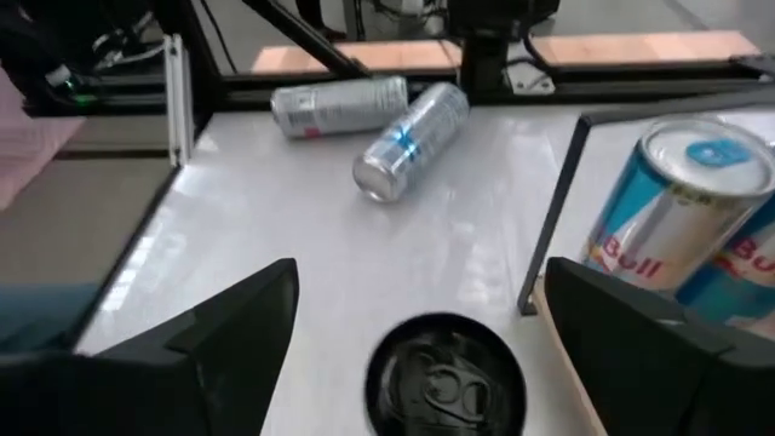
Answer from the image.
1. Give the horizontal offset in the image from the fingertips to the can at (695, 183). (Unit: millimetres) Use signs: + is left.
-115
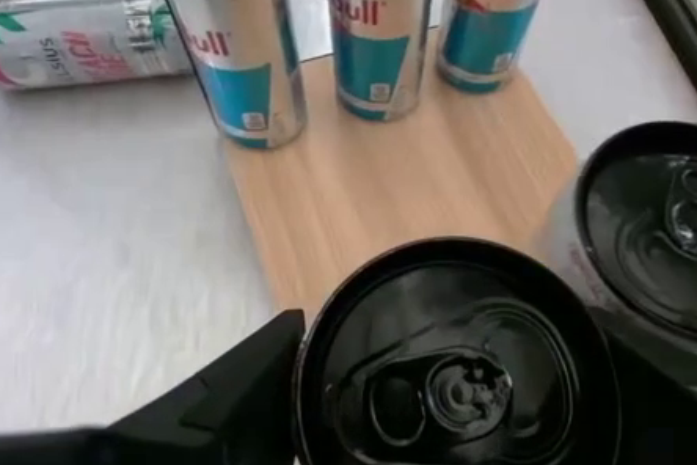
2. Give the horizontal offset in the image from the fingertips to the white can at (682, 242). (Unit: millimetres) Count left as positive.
-52
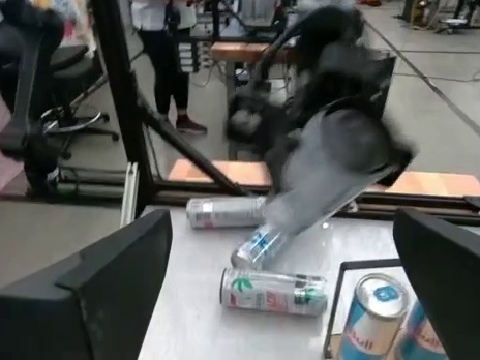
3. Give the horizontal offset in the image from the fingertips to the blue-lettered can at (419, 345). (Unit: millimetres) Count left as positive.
-176
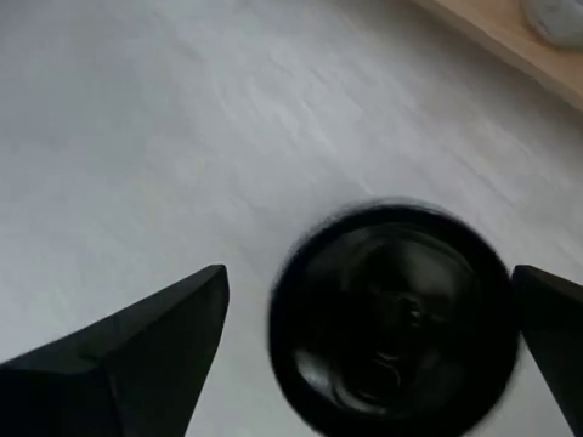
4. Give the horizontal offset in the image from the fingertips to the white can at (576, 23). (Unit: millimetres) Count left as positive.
-102
